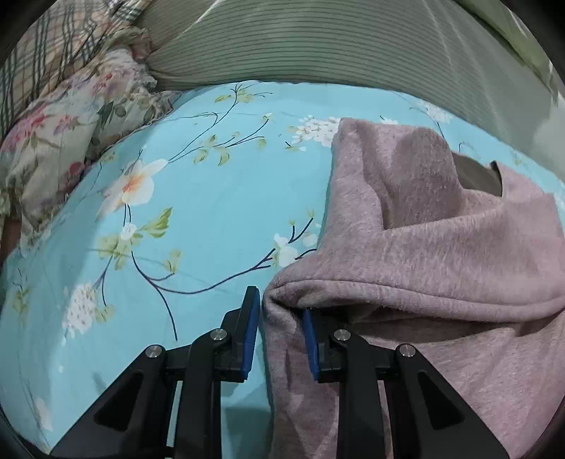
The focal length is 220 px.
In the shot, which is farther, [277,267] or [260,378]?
[277,267]

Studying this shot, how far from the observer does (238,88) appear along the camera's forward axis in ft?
1.08

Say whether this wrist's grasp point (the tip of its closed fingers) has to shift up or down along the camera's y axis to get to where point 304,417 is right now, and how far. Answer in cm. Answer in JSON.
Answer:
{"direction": "down", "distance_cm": 5.3}

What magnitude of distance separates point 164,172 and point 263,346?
0.688 feet

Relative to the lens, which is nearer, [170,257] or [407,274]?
[407,274]

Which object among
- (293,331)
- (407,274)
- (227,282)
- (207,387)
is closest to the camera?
(207,387)

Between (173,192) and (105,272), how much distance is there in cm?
9.9

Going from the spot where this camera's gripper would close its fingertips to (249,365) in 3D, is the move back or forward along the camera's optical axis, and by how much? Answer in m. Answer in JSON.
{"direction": "back", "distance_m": 0.059}

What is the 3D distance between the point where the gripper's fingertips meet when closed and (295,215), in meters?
0.06

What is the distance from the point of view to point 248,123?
25.6 centimetres

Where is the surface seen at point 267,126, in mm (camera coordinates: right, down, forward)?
(-14, -139, 249)

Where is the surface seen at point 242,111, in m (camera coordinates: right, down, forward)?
(-0.053, -0.183, 0.278)

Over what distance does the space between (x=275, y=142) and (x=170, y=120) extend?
219 millimetres

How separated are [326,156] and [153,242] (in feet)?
0.59

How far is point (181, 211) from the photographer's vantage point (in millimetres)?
176

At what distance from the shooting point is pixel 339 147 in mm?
182

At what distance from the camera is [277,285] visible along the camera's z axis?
10.8 cm

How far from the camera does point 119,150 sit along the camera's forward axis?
27.7cm

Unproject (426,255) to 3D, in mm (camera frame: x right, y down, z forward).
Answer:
(70, 8, 86)

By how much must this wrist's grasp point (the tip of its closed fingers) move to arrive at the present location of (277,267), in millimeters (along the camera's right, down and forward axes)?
(0, -15, 9)

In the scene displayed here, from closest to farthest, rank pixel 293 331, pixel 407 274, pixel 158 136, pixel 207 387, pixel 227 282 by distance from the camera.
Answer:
pixel 207 387 < pixel 407 274 < pixel 293 331 < pixel 227 282 < pixel 158 136

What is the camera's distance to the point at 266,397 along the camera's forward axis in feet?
0.30

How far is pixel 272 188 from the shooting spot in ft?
0.60

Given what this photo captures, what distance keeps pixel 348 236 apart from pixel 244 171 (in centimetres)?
12.4

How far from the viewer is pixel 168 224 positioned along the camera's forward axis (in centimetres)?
16.7

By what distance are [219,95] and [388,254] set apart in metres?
0.39

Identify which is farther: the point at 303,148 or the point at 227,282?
the point at 303,148
